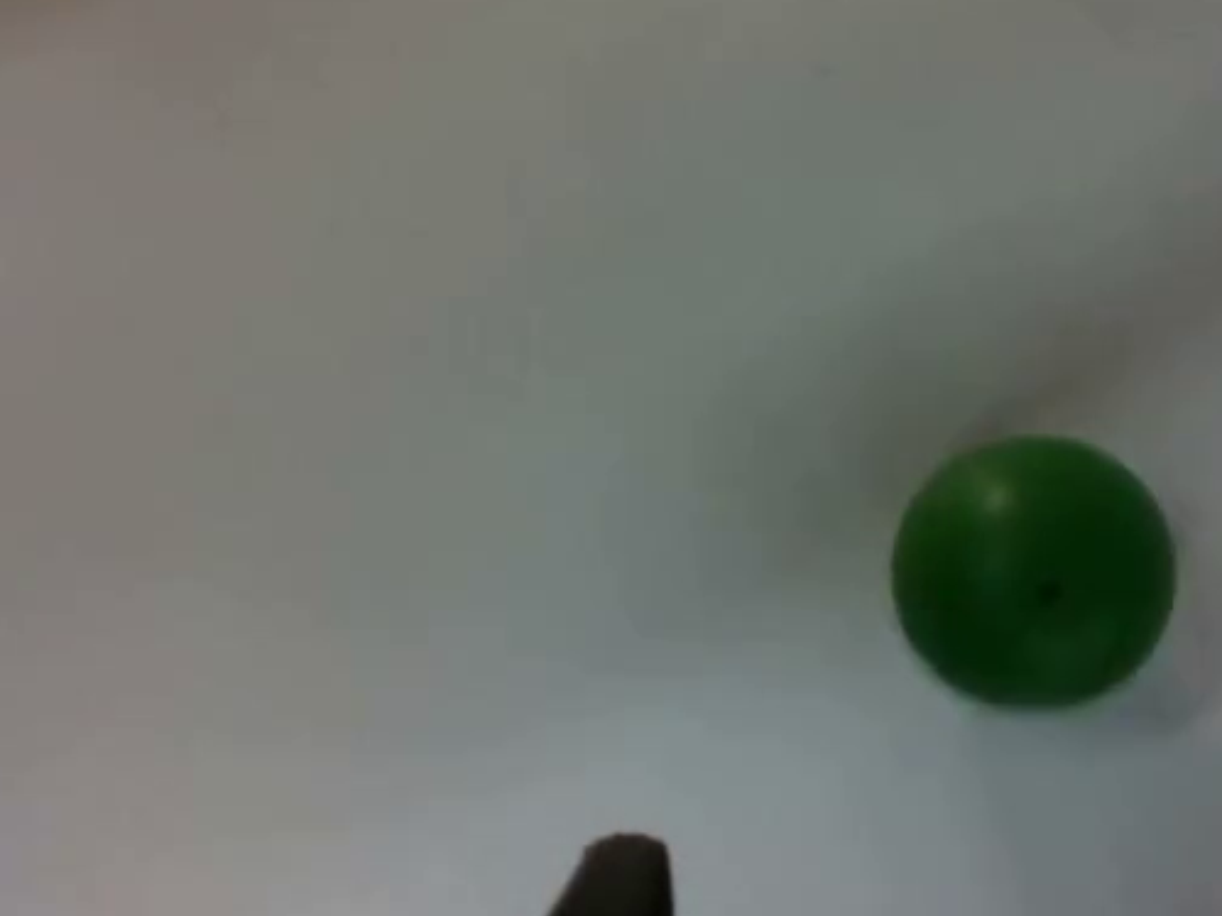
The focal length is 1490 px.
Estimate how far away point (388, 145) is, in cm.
26.1
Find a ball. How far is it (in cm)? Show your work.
Position in the image: (1034, 574)
Edge pixels: (892, 571), (1174, 571)
Span in pixels = 1174 - 892 = 282 px
Actual span ≈ 4.2 cm
Distance = focal length * actual span / span in pixels = 1490 * 4.2 / 282 = 22.2 cm
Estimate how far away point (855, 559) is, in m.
0.258
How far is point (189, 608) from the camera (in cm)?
25.7
